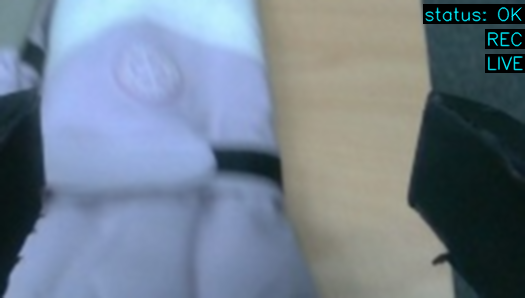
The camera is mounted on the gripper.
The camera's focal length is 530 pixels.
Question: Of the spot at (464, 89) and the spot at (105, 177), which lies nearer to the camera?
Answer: the spot at (105, 177)

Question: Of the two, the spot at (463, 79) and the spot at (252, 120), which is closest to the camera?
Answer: the spot at (252, 120)

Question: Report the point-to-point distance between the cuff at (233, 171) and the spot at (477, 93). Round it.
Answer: around 38 in

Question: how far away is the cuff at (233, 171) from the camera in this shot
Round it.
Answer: around 8 in

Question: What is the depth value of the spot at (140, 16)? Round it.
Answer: around 9 in

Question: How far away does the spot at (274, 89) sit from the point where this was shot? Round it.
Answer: around 10 in

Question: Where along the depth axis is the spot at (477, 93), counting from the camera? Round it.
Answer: around 42 in

